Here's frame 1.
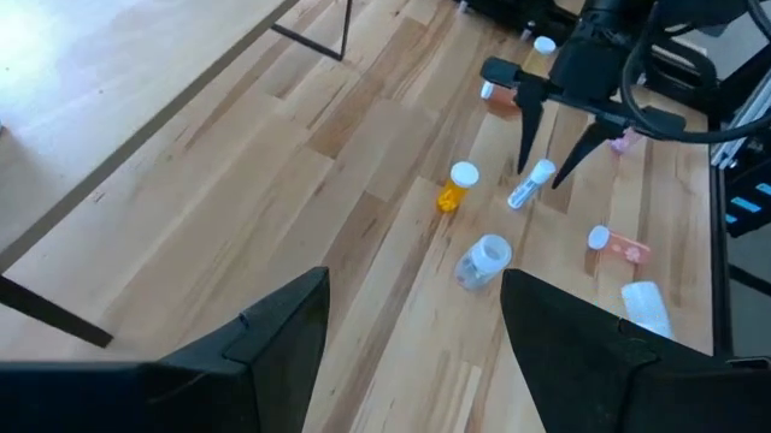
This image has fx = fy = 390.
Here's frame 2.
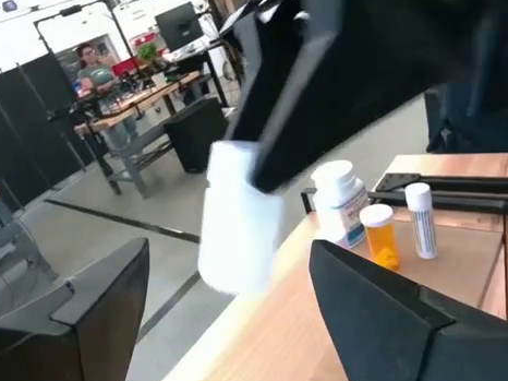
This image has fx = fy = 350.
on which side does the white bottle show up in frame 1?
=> right
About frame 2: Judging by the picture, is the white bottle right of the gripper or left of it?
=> right
